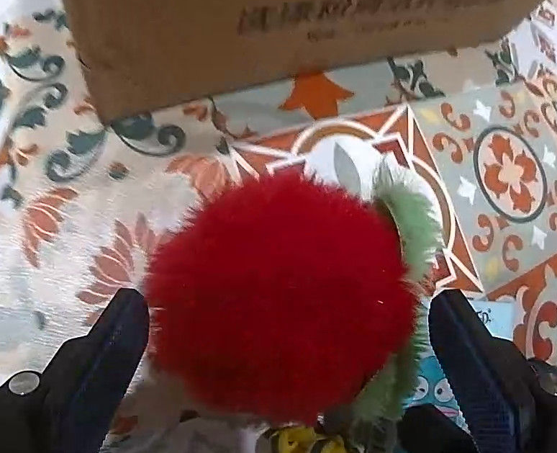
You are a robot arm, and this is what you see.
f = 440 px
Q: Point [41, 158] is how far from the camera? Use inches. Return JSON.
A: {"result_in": 6.3}
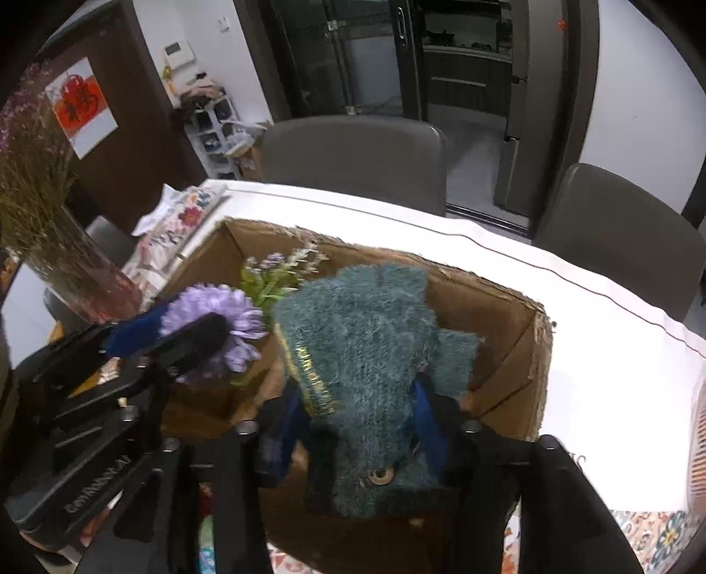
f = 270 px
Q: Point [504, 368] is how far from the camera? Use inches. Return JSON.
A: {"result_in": 6.0}
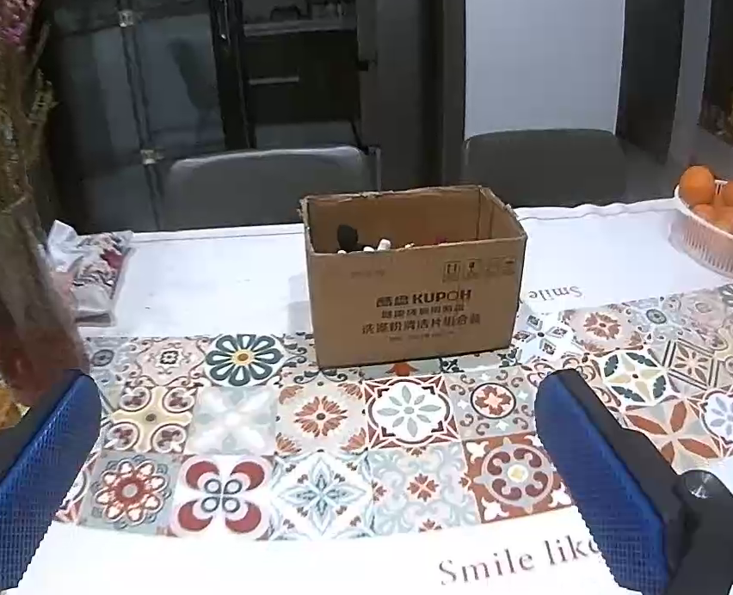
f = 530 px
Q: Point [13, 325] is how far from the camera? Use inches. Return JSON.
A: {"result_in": 18.7}
